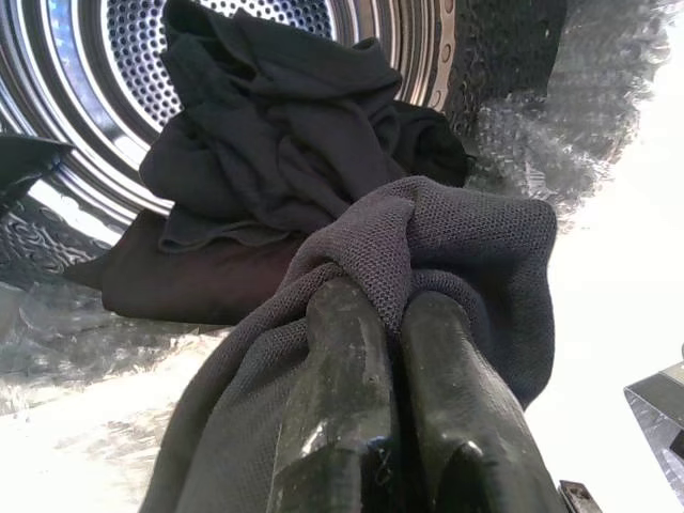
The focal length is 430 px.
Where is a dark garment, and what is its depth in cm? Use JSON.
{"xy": [285, 133], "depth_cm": 24.9}
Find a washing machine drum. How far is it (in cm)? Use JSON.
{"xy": [83, 79], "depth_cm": 54.4}
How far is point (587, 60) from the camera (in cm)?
23.8
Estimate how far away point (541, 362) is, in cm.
9.9
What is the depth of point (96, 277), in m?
0.238
